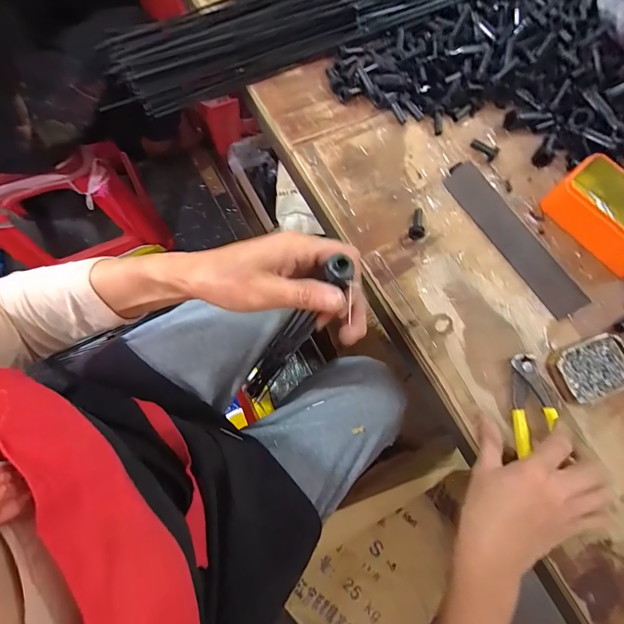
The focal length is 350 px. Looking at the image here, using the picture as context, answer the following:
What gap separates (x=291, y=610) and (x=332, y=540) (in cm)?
17.7

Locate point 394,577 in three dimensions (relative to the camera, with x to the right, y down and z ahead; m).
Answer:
(0.188, 0.606, 0.792)

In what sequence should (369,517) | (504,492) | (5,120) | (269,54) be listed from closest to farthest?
(504,492), (269,54), (5,120), (369,517)

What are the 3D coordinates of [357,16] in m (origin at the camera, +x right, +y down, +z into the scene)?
(0.061, -0.399, 0.468)

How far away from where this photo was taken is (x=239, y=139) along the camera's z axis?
994 millimetres

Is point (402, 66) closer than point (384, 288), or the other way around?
point (384, 288)

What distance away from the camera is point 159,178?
3.987 feet

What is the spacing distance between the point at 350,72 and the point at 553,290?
37.9 cm

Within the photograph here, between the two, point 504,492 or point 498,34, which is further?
point 498,34

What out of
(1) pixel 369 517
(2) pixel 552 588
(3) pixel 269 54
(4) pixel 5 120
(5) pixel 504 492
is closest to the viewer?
(5) pixel 504 492

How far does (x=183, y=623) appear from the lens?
0.706ft

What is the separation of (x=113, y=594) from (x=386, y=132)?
1.677ft

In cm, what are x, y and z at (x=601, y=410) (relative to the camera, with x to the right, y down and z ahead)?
(32.1, 10.9, 38.4)

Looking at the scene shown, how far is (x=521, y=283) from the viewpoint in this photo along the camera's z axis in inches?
16.40

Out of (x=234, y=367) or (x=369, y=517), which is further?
(x=369, y=517)

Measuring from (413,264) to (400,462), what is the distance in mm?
558

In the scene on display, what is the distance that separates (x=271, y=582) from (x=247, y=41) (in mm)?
716

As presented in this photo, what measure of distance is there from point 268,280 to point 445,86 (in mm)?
404

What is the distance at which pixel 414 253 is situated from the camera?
41.4cm

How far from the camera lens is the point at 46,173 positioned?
71.2cm

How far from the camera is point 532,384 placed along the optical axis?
0.374 meters

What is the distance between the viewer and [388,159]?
444mm

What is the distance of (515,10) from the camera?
1.515 feet
